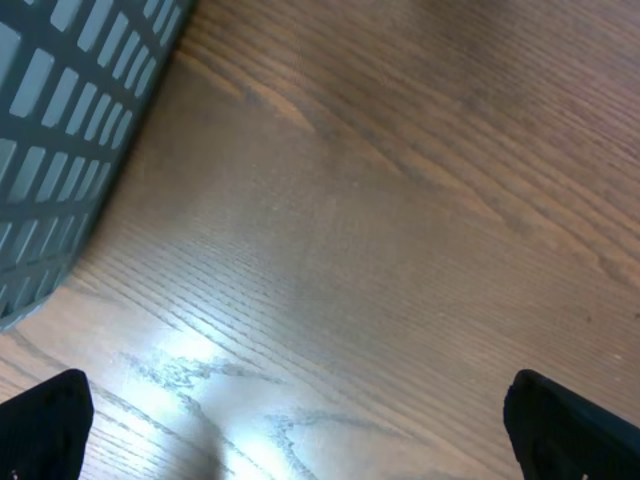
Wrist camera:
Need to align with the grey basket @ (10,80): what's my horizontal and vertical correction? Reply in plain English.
To face the grey basket head-on, the hand should translate 99 millimeters to the left and 57 millimeters up.

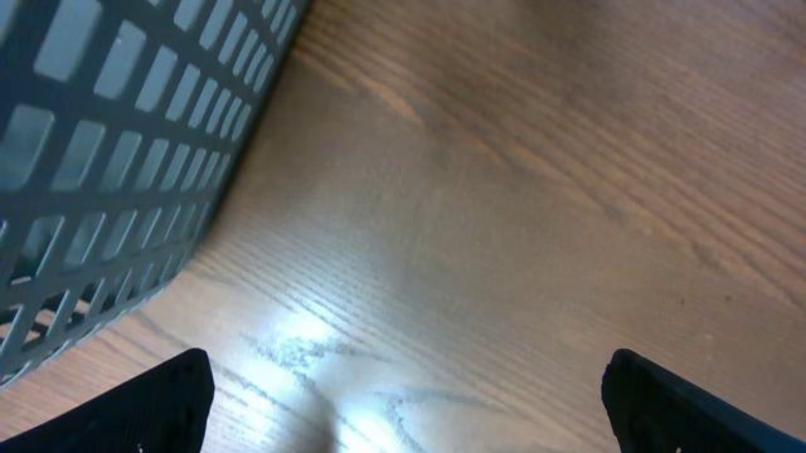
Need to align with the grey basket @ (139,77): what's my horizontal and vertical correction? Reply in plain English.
To face the grey basket head-on, the hand should translate 99 millimeters to the left and 56 millimeters up.

